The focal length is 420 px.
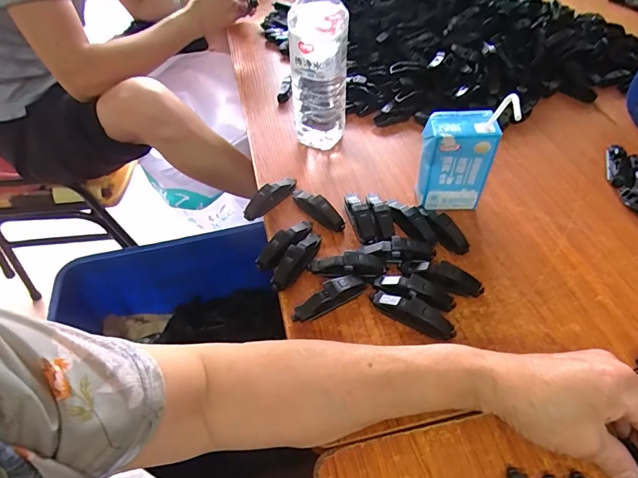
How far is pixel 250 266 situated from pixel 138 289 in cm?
25.1

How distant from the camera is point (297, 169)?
55.7 cm

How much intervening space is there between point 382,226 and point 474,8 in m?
0.47

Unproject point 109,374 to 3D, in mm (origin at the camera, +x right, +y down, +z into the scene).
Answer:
(-120, 78, 238)

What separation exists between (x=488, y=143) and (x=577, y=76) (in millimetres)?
372

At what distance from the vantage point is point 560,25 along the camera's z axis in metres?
0.69

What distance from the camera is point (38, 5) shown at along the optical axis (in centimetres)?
55.1

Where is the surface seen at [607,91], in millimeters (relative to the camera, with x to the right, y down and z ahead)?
(444, -226, 640)

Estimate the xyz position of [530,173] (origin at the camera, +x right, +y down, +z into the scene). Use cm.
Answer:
(27.1, -8.4, 53.4)

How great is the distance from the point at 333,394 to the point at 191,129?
1.564ft

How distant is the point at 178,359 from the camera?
29.6 cm

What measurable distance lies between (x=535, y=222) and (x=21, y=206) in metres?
1.01

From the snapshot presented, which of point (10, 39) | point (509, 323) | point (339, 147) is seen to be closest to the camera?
point (509, 323)

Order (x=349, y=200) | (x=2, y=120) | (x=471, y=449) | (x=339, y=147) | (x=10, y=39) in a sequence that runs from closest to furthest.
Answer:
(x=471, y=449)
(x=349, y=200)
(x=339, y=147)
(x=10, y=39)
(x=2, y=120)

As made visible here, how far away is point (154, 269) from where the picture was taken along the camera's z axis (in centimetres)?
88.5

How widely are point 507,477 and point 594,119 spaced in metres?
0.53

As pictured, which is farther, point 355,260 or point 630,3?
point 630,3

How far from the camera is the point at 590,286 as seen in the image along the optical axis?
41.3cm

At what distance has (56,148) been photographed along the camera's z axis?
2.466 feet

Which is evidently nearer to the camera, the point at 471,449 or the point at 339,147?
the point at 471,449

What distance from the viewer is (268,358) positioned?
1.014 ft

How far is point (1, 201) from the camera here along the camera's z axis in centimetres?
90.7

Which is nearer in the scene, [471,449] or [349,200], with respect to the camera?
[471,449]
